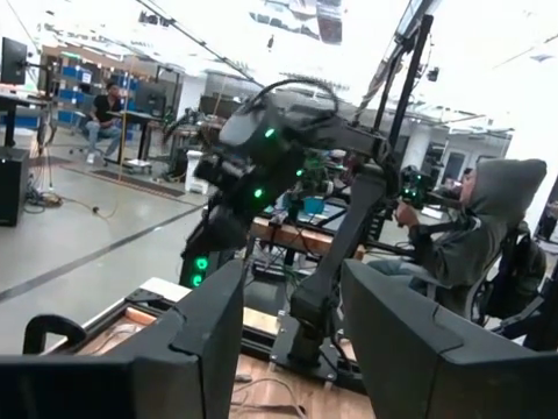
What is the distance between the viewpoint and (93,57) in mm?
5000

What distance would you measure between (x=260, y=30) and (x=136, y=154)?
258.4cm

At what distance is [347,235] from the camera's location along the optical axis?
0.69 metres

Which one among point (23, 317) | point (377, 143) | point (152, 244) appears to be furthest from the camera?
point (152, 244)

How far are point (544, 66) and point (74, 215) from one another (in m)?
5.60

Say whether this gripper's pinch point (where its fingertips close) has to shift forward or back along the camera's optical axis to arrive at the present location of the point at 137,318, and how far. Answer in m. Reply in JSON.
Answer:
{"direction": "forward", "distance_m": 0.626}

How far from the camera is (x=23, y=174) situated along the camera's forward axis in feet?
10.35

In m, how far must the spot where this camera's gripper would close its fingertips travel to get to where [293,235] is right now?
1.66

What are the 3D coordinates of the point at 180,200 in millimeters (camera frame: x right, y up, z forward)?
(-1389, 122, 5249)

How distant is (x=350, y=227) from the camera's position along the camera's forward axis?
2.279 ft

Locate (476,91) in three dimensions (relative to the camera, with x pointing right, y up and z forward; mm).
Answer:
(2509, 1506, 4900)

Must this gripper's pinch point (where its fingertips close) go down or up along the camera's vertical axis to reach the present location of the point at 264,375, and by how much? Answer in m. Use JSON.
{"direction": "down", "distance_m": 0.280}

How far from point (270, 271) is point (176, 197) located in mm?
2973

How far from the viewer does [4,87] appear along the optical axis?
142.22 inches

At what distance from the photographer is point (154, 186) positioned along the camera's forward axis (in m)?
5.59

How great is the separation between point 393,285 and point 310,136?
0.43m

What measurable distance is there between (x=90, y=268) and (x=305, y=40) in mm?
4087

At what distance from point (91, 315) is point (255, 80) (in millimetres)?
4102

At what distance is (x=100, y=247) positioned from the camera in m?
3.20

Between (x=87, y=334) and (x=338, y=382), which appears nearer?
(x=87, y=334)

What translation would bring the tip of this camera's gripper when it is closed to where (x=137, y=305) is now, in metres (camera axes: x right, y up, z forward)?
(-0.300, -0.180, 0.657)

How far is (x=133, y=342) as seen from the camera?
0.06m

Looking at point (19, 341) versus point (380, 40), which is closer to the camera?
point (19, 341)

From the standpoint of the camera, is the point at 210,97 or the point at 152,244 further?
the point at 210,97

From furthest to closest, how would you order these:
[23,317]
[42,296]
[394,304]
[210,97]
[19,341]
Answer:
1. [210,97]
2. [42,296]
3. [23,317]
4. [19,341]
5. [394,304]

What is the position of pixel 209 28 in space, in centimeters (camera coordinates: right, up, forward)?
(-97.6, 253.9, 524.1)

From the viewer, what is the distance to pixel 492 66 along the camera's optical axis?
4.78 meters
